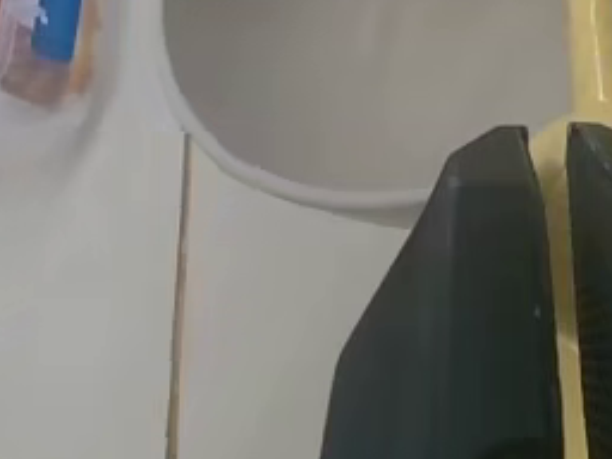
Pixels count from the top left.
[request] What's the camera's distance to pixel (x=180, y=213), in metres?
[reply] Approximately 0.412 metres.
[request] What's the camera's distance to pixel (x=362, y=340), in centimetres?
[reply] Pixel (x=362, y=340) sits about 7.1 centimetres away.
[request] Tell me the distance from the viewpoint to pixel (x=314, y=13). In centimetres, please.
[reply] Pixel (x=314, y=13) sits about 21.0 centimetres away.
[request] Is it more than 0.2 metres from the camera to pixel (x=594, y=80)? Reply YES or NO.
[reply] NO
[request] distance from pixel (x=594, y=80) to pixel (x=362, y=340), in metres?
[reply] Around 0.060 metres, point to point.
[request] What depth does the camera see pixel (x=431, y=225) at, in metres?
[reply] Somewhere near 0.075 metres.
